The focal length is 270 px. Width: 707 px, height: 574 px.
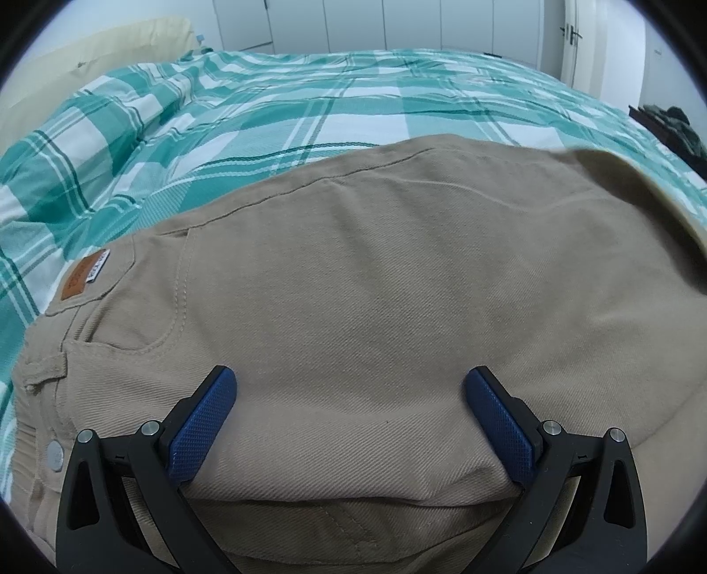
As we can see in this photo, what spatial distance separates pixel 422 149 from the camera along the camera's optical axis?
0.502ft

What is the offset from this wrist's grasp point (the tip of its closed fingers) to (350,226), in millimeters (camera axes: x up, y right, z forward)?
(67, 1, 0)

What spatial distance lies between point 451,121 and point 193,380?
0.282 m

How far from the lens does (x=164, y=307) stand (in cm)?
11.7

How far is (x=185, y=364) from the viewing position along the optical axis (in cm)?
9.8

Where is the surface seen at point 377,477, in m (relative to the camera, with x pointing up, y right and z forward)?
(-0.053, 0.008, 0.065)

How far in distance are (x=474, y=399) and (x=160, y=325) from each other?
0.462 feet

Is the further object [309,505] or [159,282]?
[159,282]

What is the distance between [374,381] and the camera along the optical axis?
90mm

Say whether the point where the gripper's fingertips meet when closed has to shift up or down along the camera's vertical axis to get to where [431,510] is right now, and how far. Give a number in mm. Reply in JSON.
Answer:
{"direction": "down", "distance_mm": 35}

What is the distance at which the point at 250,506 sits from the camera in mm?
66

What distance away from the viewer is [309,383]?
92 mm

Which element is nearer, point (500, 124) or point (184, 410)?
point (184, 410)

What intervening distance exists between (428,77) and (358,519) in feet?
1.910

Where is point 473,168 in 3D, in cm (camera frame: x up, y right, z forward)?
(7.4, 7.4, 14.0)

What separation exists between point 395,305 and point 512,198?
9.4cm

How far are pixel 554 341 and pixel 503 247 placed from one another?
5.1 centimetres

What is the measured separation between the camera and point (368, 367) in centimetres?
9.3

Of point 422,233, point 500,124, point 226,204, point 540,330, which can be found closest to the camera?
point 540,330

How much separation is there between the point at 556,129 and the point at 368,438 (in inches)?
14.27

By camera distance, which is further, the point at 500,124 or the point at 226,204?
the point at 500,124

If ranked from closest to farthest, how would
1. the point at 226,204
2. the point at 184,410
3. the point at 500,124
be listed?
1. the point at 184,410
2. the point at 226,204
3. the point at 500,124

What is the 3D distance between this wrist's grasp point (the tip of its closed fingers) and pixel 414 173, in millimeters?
110

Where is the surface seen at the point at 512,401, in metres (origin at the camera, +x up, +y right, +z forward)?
(-0.034, 0.051, 0.069)

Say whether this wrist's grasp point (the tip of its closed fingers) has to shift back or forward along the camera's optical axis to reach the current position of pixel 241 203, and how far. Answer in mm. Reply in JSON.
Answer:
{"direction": "forward", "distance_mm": 24}

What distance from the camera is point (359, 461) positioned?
69 mm

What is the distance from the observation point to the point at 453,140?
0.544 ft
